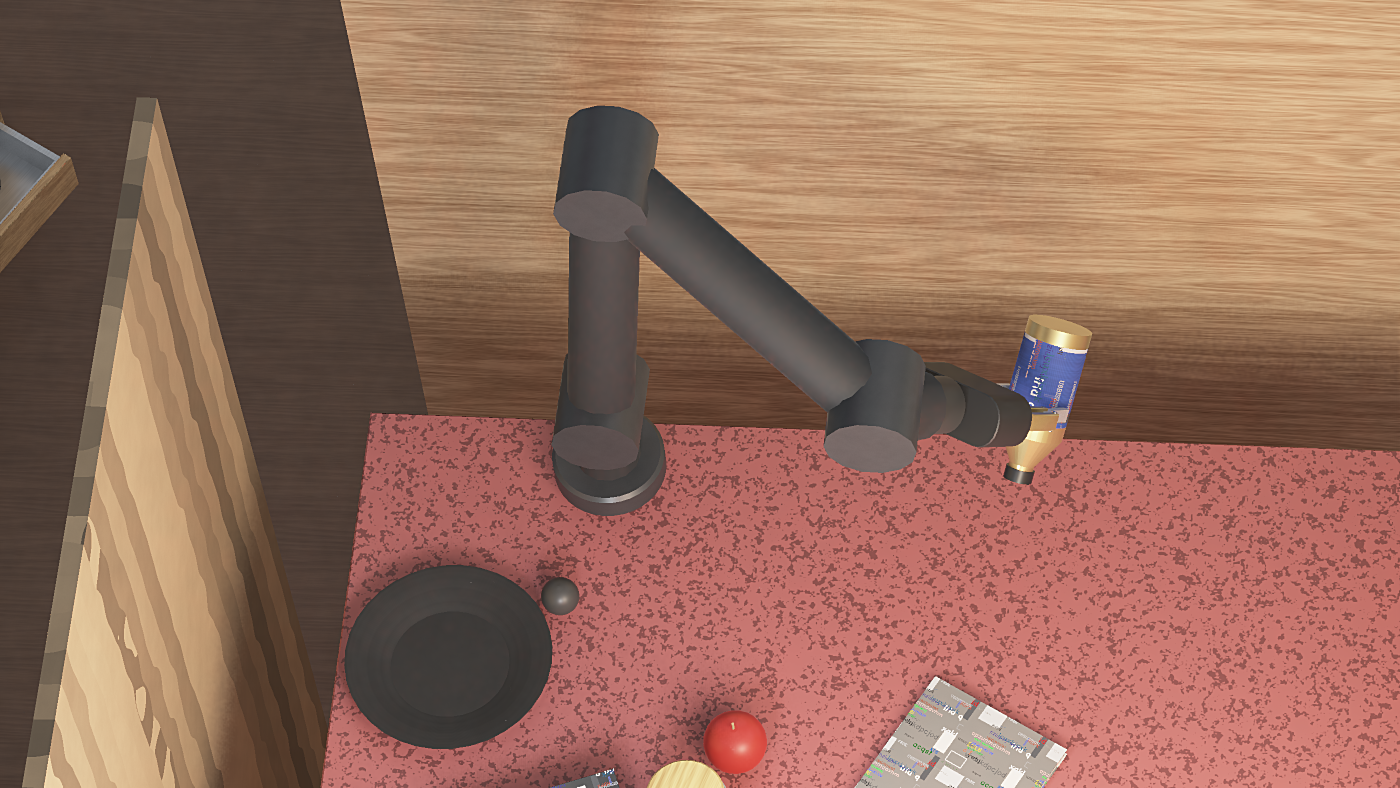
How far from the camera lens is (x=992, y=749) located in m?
5.283

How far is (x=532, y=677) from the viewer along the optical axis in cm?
535.6

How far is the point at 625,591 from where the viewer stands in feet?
17.777

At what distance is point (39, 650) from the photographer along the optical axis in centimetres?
641.6

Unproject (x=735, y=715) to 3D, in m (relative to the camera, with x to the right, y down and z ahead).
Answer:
(0.036, 0.324, 5.272)

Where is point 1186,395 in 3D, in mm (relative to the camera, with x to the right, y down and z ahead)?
(544, 2, 5855)

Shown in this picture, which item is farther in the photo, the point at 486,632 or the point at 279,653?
the point at 279,653

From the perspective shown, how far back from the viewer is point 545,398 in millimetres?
5976

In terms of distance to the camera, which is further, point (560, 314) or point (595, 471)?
point (560, 314)

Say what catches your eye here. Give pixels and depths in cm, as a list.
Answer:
- bottle (1045, 385): 524.7 cm
- ball (560, 596): 537.8 cm

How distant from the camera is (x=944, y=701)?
17.438 ft

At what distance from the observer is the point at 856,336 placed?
5805 mm

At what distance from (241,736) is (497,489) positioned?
42.7cm

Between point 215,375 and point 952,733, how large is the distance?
854mm

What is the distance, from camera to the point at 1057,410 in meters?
5.240

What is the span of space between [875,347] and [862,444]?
9.6cm

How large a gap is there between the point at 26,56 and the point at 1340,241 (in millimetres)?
2070

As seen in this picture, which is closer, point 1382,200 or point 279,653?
point 1382,200
